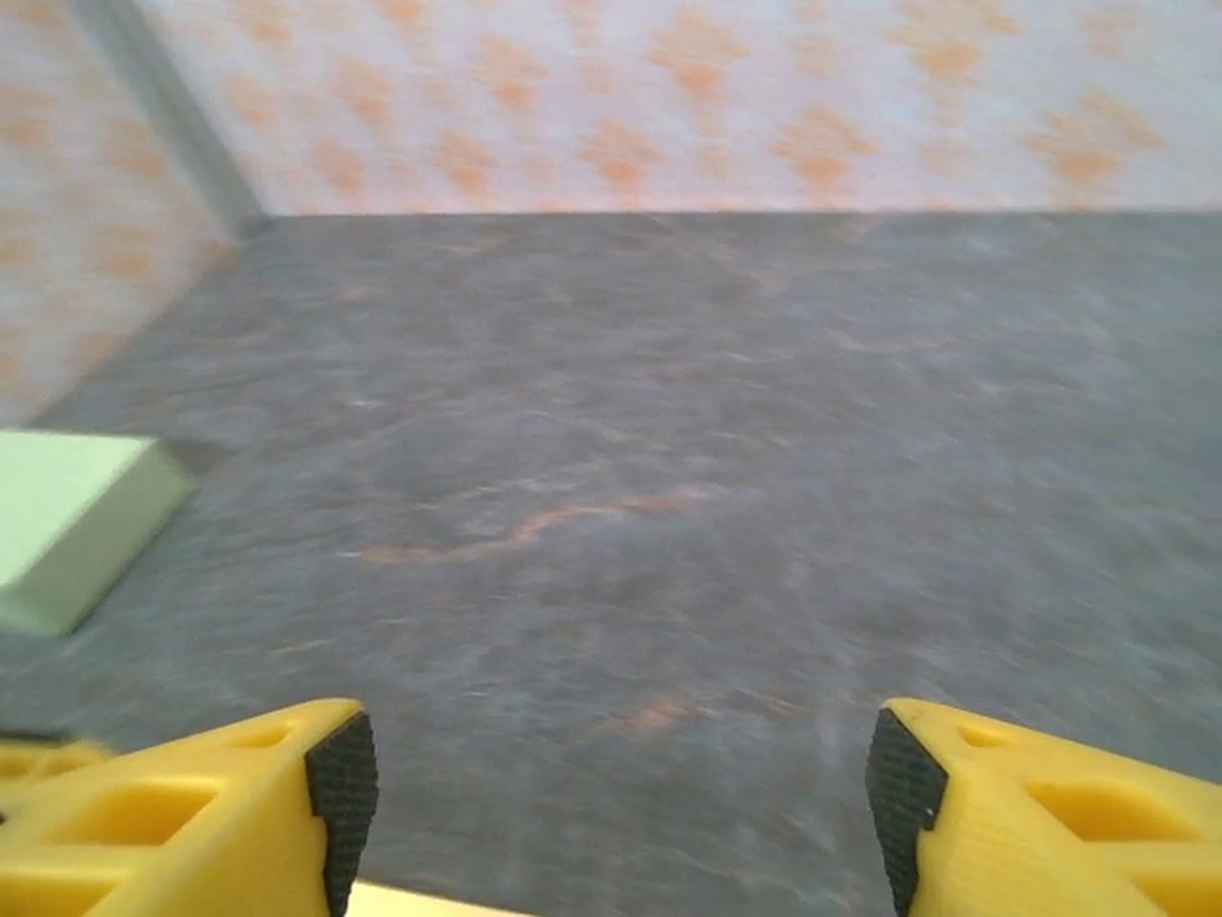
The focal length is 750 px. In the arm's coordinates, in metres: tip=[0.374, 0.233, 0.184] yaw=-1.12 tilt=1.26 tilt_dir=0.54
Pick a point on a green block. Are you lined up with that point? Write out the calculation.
Green block: pixel (86, 501)
Spot straight below the gripper: below the picture
Offset right in the picture ≈ -0.322 m
Offset up in the picture ≈ 0.216 m
Picture right, in the arm's axes = (cos(yaw), sin(yaw)) = (cos(-1.12), sin(-1.12)) = (0.436, -0.900)
Picture up, in the arm's axes = (-sin(yaw), cos(yaw)) = (0.900, 0.436)
Move = offset right × picture right + offset up × picture up = -0.322 × (0.436, -0.900) + 0.216 × (0.900, 0.436) = (0.054, 0.384) m
New position = tip + move = (0.374, 0.233) + (0.054, 0.384) = (0.428, 0.617) m
Distance to move = √(0.054² + 0.384²) = 0.388 m
Lined up (within 0.02 m)? 0.388 ≥ 0.02, so no
